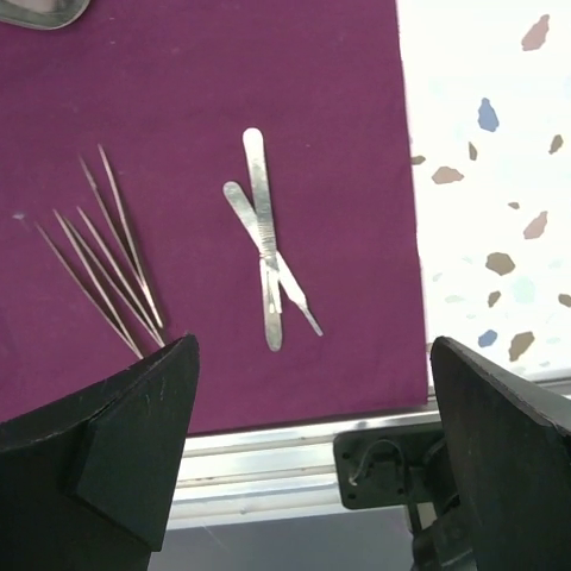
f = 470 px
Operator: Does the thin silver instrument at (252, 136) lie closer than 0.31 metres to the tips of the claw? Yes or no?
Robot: yes
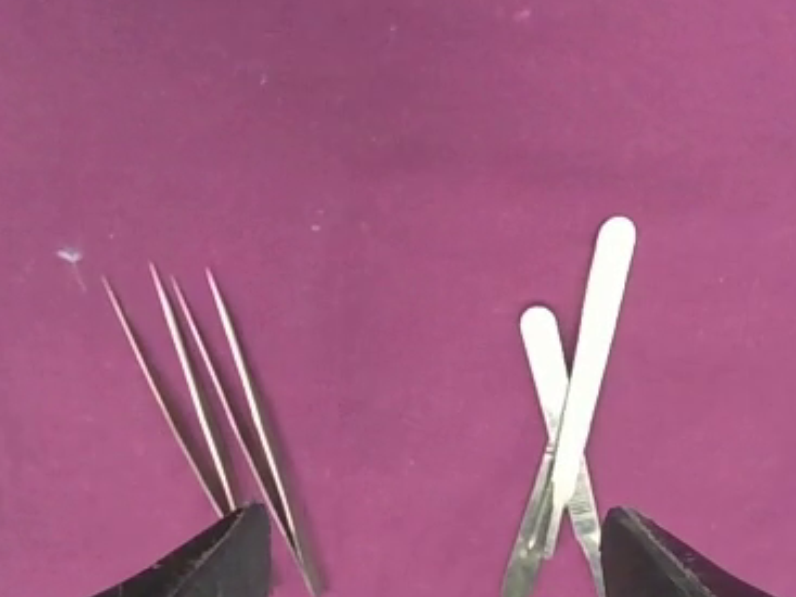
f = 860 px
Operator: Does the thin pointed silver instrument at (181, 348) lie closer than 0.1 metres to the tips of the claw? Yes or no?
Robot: no
